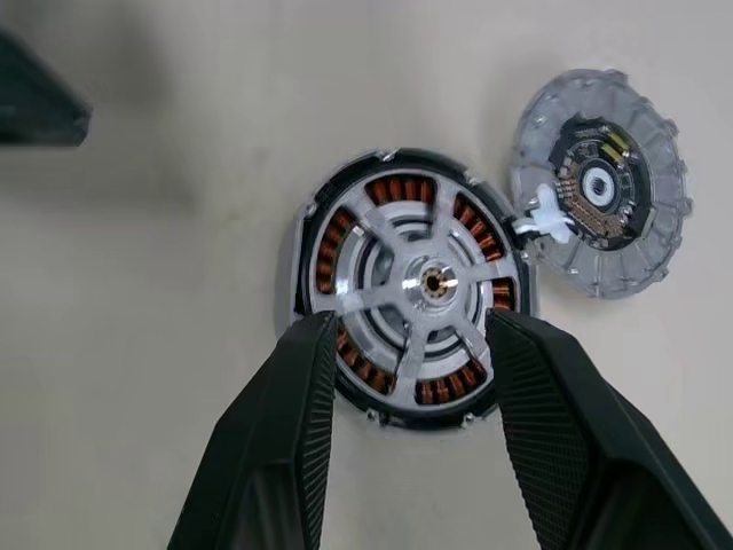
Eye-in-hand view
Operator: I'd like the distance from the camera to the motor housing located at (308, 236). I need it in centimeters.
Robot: About 13.6 cm.
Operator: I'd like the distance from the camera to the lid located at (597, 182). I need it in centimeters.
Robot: About 18.7 cm.
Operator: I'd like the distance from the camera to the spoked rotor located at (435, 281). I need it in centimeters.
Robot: About 15.4 cm.
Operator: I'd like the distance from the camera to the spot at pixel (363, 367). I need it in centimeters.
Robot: About 13.8 cm.
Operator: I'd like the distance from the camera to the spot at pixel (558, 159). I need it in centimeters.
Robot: About 17.8 cm.
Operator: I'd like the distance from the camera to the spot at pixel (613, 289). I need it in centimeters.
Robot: About 18.2 cm.
